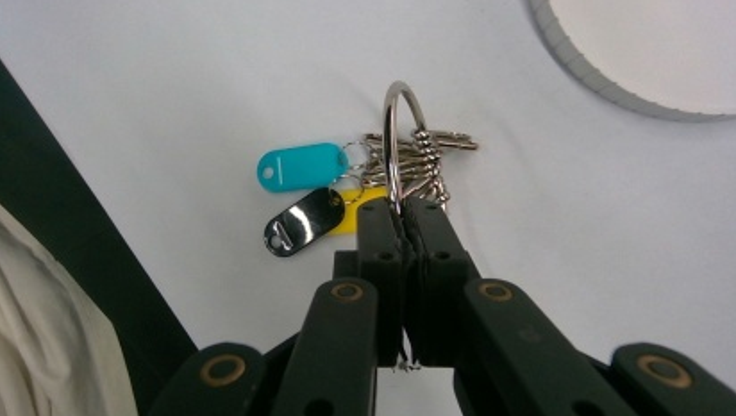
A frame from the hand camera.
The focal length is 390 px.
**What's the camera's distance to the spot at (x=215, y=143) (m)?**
Around 0.206 m.

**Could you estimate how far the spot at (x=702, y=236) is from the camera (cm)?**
Roughly 19.5 cm.

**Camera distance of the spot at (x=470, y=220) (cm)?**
It's 20.0 cm away.

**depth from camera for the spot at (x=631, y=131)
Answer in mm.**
Approximately 193 mm.

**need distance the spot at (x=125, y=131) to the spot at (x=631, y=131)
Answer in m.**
I get 0.263 m.

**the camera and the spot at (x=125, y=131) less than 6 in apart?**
No

